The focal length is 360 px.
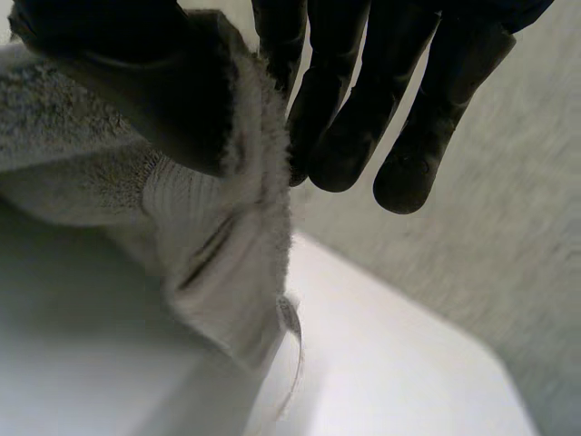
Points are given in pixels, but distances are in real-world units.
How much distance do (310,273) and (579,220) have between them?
1.437ft

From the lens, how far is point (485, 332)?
63.7 centimetres

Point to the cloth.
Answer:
[228,255]

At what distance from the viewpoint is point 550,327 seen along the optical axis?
1.980 feet

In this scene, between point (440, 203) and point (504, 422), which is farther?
point (440, 203)

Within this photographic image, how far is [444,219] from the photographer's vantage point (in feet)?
2.051

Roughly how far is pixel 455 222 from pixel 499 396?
27.2 centimetres

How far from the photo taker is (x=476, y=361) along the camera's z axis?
559mm

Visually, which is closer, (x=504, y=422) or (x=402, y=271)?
(x=504, y=422)

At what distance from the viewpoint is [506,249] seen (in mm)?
603

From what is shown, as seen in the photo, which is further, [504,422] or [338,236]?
[338,236]

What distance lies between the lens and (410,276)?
659 mm

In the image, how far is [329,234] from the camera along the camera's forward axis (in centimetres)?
69.0

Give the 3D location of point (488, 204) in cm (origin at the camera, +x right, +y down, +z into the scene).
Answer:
(34.0, -1.7, 60.0)

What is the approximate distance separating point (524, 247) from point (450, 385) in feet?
0.933

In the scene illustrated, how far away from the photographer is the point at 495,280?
0.617m

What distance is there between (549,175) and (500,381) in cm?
33.1

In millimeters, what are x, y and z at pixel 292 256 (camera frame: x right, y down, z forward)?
(9, 71, 613)
